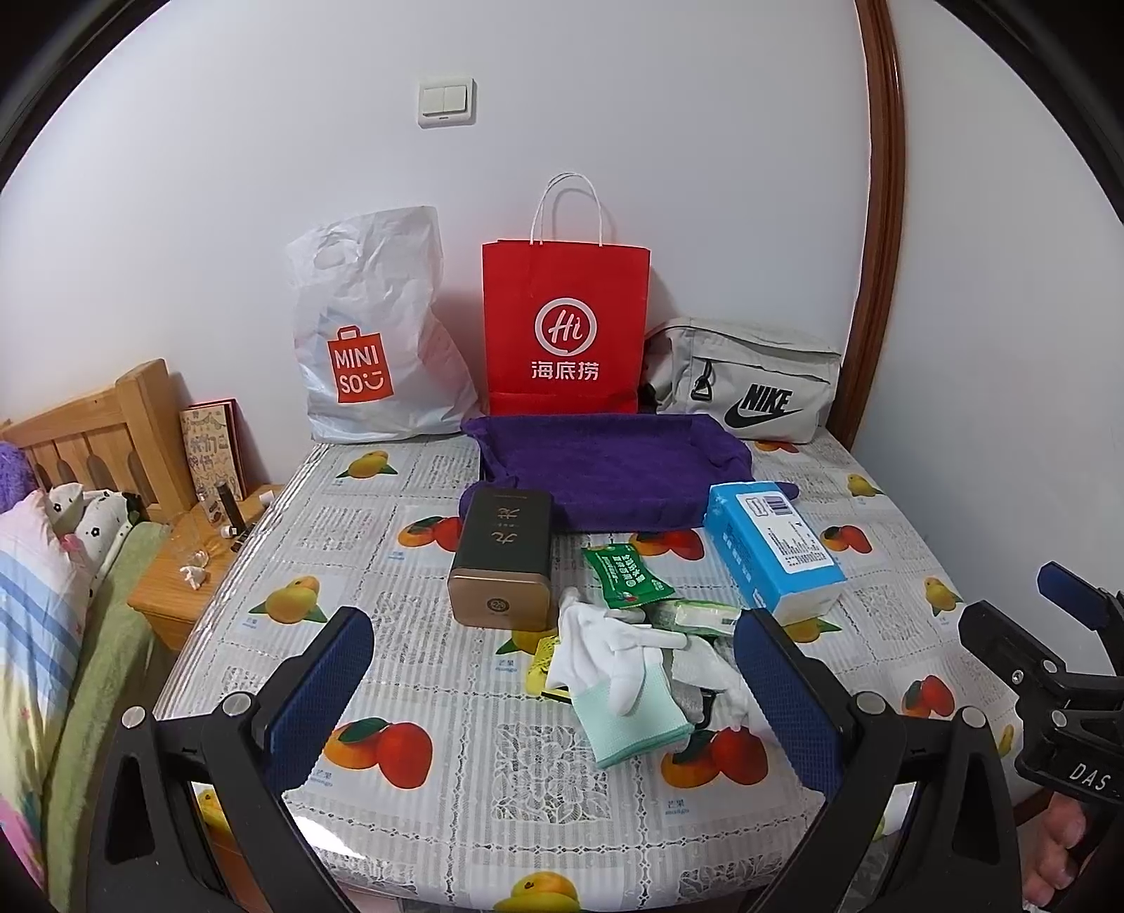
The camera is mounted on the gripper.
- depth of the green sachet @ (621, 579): 37.2 cm
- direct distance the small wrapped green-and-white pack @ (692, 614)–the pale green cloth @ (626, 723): 9.4 cm
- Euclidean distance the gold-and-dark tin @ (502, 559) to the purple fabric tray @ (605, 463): 27.1 cm
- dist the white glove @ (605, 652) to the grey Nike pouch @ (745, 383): 49.2 cm
